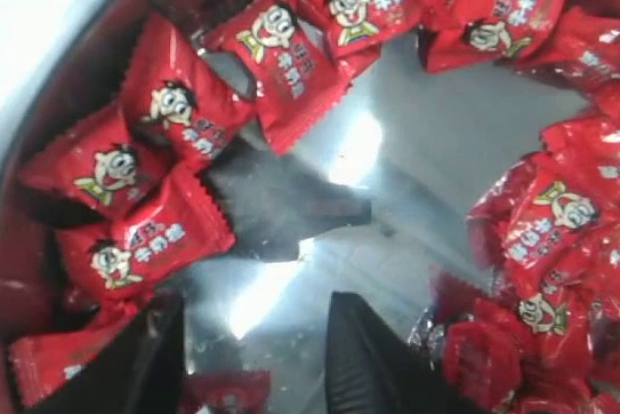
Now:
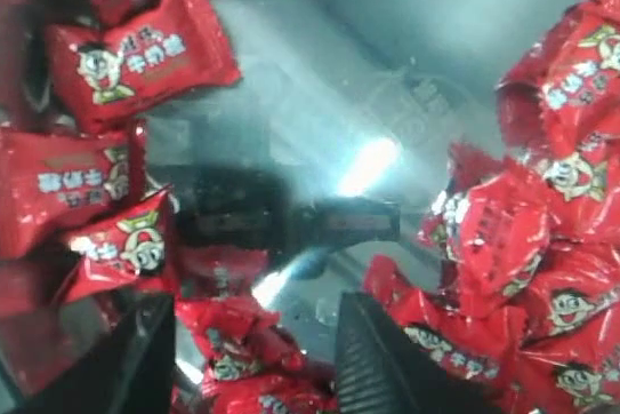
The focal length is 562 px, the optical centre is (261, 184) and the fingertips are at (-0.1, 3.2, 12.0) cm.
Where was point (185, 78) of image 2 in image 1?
[187, 255]
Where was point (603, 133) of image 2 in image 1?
[561, 270]
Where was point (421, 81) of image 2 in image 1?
[401, 228]
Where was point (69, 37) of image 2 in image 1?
[80, 239]
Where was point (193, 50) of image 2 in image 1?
[192, 232]
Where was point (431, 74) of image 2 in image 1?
[409, 220]
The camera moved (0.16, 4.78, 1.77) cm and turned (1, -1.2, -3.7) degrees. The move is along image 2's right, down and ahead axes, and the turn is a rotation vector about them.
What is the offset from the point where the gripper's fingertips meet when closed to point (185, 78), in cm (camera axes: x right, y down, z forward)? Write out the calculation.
Same point in image 1: (187, 255)
Lens distortion: small
Without the rotation = (187, 255) rotated by (-1, 1.2, 3.7) degrees = (194, 260)
Disparity in y = 260 - 78 = 182 px
Pixels from centre = 260 - 184 = 76 px
Depth = (focal length * move down - pixels from centre * move ahead) / disparity = (562 * 4.78 - 76 * 1.77) / 182 = (2686.36 - 134.52) / 182 = 2551.84 / 182 = 14.0 cm
Right of the camera = (x - centre x) * depth / focal length = (185 - 261) * 14.0 / 562 = -1.9 cm
Down from the camera = (y - centre y) * depth / focal length = (78 - 184) * 14.0 / 562 = -2.6 cm
From the fingertips = (right, down, depth) - fingertips = (-1.9, -2.6, 14.0) - (-0.1, 3.2, 12.0) = (-1.8, -5.8, 2.0) cm
If I closed now, would that point be between the fingertips? no
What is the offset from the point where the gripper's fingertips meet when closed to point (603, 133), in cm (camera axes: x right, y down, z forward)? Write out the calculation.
Same point in image 1: (561, 270)
Lens distortion: small
Without the rotation = (561, 270) rotated by (-1, 1.2, 3.7) degrees = (571, 301)
Disparity in y = 301 - 133 = 168 px
Pixels from centre = 301 - 184 = 117 px
Depth = (focal length * move down - pixels from centre * move ahead) / disparity = (562 * 4.78 - 117 * 1.77) / 168 = (2686.36 - 207.09) / 168 = 2479.27 / 168 = 14.8 cm
Right of the camera = (x - centre x) * depth / focal length = (603 - 261) * 14.8 / 562 = 9.0 cm
Down from the camera = (y - centre y) * depth / focal length = (133 - 184) * 14.8 / 562 = -1.3 cm
From the fingertips = (right, down, depth) - fingertips = (9.0, -1.3, 14.8) - (-0.1, 3.2, 12.0) = (9.1, -4.5, 2.8) cm
If I closed now, would that point be between the fingertips? no
